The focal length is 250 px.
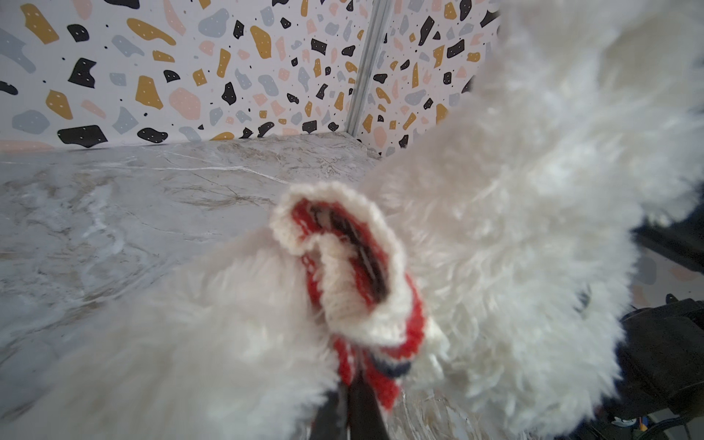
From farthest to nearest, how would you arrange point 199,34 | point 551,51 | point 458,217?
point 199,34 > point 458,217 > point 551,51

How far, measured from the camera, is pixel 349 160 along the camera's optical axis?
0.660 metres

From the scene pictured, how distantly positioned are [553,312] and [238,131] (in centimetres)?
68.1

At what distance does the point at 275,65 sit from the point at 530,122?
2.186 feet

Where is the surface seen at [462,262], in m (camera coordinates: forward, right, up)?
(0.079, 0.037, -0.009)

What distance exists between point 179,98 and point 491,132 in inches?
24.29

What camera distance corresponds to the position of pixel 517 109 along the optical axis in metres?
0.062

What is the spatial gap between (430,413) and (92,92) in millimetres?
667

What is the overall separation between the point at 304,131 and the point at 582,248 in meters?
0.763

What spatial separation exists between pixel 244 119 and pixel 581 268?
677 mm

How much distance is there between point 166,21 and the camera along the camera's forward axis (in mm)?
426

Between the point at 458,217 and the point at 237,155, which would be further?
the point at 237,155

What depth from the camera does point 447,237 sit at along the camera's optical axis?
0.260 ft

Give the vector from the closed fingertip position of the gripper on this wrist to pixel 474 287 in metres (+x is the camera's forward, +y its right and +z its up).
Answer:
(-0.015, 0.041, 0.034)

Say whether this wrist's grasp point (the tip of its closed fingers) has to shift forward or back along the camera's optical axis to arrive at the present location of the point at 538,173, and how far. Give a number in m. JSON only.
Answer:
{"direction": "back", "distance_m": 0.028}

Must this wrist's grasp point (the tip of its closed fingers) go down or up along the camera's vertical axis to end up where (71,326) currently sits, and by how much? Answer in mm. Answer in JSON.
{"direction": "down", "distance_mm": 31}

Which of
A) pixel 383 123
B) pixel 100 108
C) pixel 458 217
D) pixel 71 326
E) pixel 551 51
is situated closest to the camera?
pixel 551 51

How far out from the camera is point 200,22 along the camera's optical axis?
45.7cm

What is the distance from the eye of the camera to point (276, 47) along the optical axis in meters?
0.569

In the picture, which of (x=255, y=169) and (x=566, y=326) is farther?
(x=255, y=169)

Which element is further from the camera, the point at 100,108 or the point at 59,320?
the point at 100,108

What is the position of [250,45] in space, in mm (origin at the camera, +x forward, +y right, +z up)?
(530, -209, 374)

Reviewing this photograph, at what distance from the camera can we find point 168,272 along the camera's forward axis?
0.969ft

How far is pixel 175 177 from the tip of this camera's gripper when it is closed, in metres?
0.462

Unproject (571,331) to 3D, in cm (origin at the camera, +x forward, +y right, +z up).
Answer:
(8.7, 7.9, -3.3)

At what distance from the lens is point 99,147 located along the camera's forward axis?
45.3 centimetres

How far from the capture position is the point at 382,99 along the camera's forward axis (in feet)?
2.540
